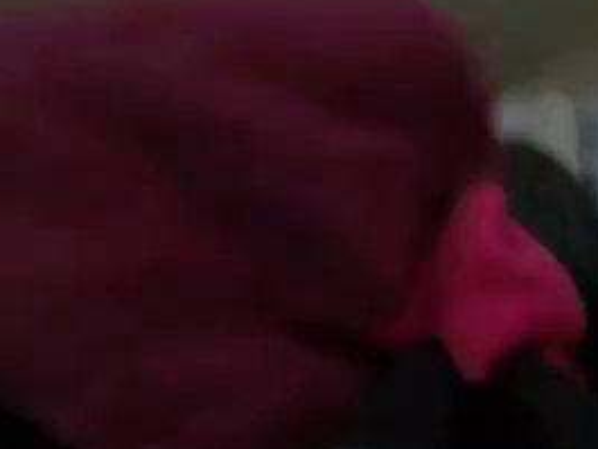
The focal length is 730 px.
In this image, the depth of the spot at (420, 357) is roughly 0.093 metres.
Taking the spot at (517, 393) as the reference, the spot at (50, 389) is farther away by 0.047 metres.
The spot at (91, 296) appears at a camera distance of 0.127 metres.
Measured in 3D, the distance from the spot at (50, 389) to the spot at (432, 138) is 0.076 metres.
